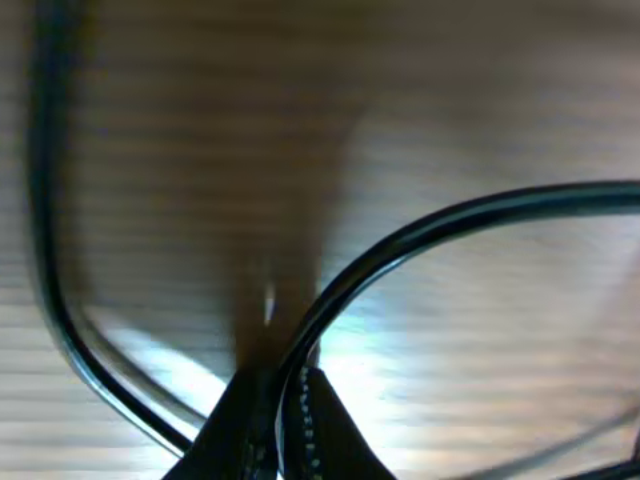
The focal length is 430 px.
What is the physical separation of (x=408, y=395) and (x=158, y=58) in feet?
0.290

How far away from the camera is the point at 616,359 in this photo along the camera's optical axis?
0.109 m

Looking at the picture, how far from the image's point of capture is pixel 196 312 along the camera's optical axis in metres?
0.082

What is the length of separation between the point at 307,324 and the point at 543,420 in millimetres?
75

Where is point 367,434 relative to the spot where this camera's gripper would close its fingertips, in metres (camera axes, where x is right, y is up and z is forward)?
(0.021, -0.014, 0.014)

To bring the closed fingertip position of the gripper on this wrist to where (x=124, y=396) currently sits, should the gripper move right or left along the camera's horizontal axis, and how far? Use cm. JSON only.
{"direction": "left", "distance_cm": 3.3}

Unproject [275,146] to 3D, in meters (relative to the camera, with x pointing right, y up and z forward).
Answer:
(-0.007, 0.015, 0.069)

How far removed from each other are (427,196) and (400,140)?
0.012m

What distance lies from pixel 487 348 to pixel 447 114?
0.056 meters

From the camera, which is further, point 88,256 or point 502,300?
point 502,300

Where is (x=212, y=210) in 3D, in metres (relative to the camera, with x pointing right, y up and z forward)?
(-0.018, 0.005, 0.072)

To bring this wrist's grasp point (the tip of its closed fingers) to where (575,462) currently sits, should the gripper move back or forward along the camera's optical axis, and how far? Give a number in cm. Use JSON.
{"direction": "forward", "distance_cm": 3.6}

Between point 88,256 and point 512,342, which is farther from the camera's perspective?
point 512,342

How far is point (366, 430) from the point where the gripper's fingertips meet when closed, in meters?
0.027

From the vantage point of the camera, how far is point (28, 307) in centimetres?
7.6

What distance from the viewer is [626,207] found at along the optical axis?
8.4 centimetres

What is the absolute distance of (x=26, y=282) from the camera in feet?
0.239

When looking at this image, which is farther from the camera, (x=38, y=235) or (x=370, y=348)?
(x=370, y=348)

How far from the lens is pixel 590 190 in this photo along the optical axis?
82mm

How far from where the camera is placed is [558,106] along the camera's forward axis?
0.074 metres

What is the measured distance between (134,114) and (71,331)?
0.045 m

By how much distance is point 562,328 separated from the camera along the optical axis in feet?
0.330

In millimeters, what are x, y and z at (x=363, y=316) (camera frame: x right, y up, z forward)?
(8, -15, 88)

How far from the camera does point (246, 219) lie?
0.244 ft

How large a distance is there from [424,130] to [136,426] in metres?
0.086
